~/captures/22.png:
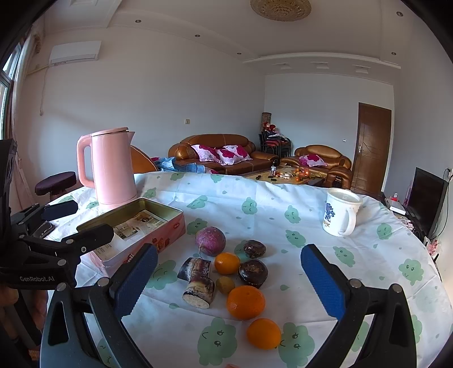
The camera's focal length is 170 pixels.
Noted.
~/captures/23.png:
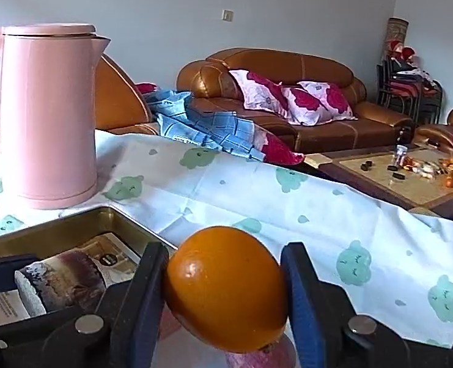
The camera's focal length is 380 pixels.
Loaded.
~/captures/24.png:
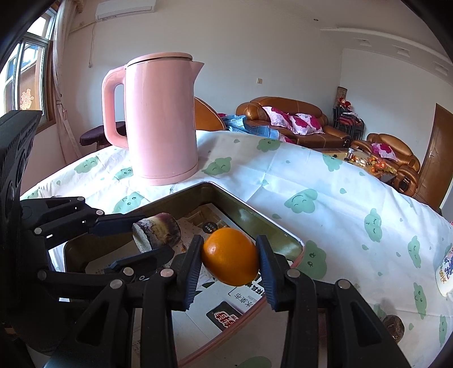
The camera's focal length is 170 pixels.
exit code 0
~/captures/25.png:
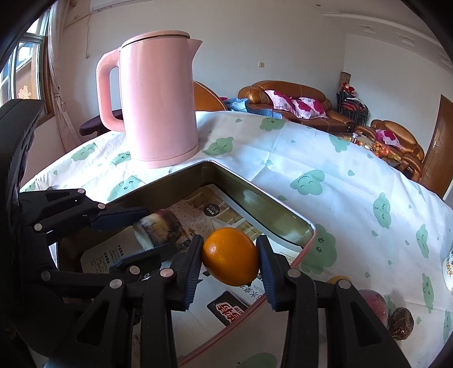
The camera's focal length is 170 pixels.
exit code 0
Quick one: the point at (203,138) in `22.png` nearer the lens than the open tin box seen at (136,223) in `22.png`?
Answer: no
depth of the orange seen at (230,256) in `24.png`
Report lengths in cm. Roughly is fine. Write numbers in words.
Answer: ten centimetres
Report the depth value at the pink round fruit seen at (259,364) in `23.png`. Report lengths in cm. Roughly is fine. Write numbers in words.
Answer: twenty-four centimetres
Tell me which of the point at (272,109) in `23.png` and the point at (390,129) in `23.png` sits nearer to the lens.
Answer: the point at (272,109) in `23.png`
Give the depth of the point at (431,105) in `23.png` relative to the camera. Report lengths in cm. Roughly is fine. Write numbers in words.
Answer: three hundred seventy-two centimetres
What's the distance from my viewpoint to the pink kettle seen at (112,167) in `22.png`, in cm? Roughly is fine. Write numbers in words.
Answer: forty centimetres
